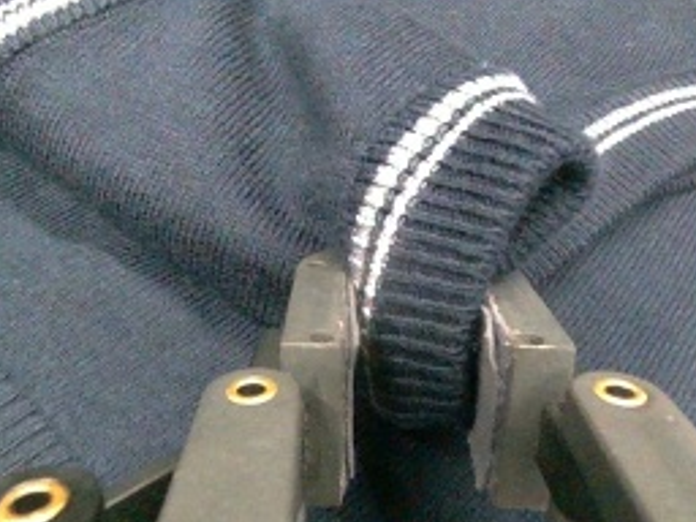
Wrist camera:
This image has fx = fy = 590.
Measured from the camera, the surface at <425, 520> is 9.2 cm away.
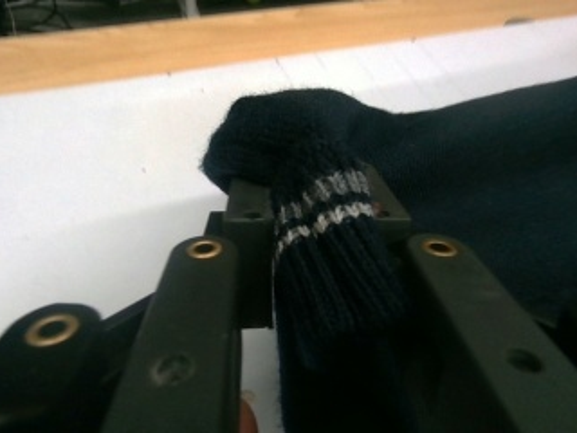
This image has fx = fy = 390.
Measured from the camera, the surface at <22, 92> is 26.1 cm away.
